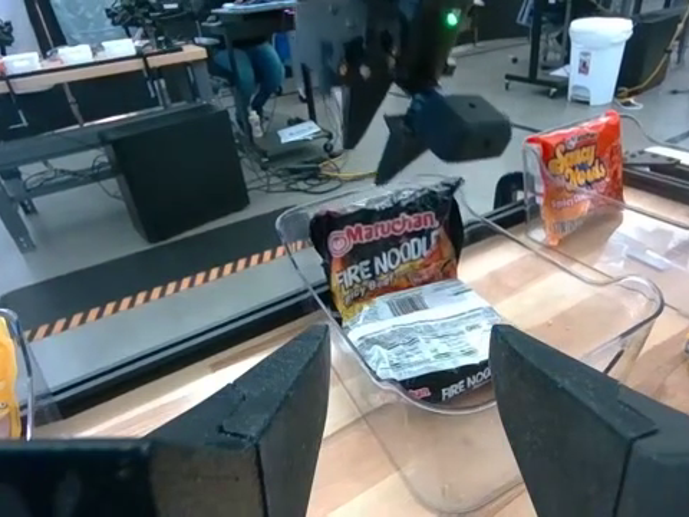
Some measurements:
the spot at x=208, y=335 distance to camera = 1.4 feet
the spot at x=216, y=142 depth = 8.0 feet
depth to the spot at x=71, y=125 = 8.4 feet
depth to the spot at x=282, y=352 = 0.3 feet
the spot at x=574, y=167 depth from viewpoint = 1.6 feet
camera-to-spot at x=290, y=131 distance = 11.3 feet
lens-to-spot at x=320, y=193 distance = 9.1 feet
